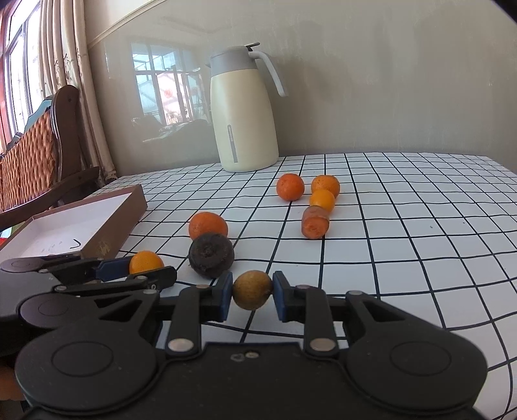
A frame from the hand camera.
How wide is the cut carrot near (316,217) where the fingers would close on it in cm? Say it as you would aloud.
Three centimetres
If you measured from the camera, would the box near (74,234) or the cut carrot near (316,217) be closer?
The cut carrot
